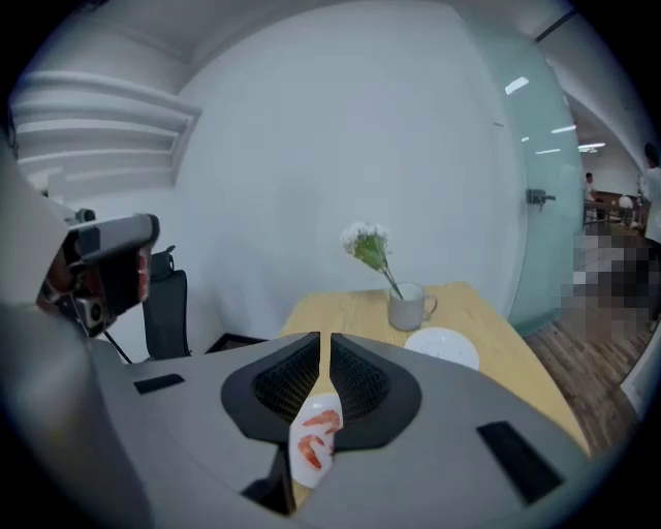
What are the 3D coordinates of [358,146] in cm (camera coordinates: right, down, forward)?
(13.8, -55.9, 65.2)

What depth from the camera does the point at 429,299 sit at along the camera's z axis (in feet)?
1.408

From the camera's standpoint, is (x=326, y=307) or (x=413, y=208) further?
(x=413, y=208)

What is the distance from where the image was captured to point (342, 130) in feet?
2.089

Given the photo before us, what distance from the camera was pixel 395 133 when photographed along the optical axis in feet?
1.942

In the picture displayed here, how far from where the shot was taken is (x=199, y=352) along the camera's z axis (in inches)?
43.95

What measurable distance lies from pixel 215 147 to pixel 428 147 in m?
1.297

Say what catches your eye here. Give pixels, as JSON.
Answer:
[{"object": "shrimp", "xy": [311, 449]}, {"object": "plate", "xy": [311, 479]}]

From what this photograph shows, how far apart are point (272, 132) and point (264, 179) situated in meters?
0.272

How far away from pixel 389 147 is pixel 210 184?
1.176 metres

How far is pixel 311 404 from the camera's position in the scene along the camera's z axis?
217 mm

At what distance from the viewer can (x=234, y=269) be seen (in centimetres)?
108.8

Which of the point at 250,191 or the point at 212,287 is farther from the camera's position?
the point at 212,287

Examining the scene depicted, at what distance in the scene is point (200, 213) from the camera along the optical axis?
989 mm

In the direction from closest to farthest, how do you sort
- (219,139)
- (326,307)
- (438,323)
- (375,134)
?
(438,323) < (326,307) < (375,134) < (219,139)

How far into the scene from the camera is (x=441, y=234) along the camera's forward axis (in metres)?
0.705

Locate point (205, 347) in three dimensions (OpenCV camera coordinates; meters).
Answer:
(-1.247, 0.862, 1.181)

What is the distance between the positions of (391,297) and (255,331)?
1398 mm
